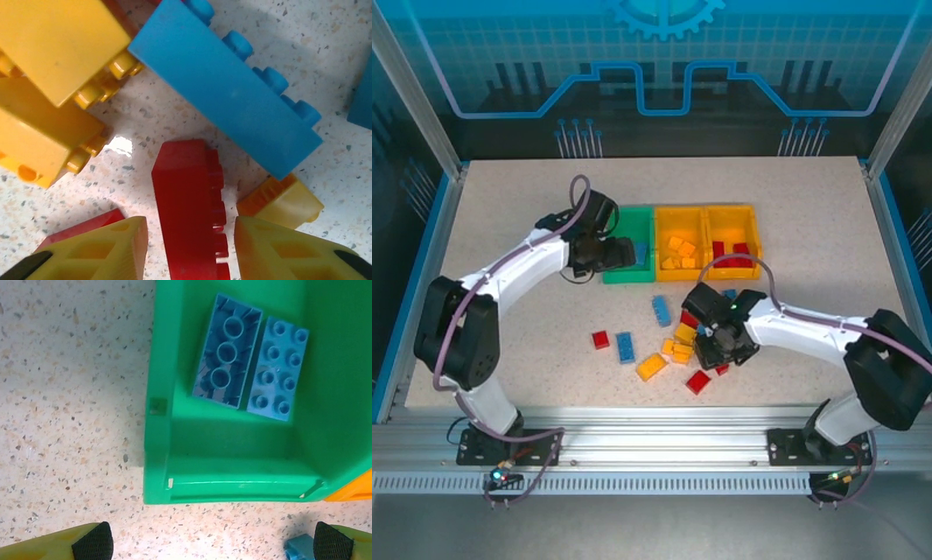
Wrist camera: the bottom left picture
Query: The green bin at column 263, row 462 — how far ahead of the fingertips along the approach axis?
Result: Close to 8.5cm.
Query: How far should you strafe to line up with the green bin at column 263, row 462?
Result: Roughly 3.4cm right.
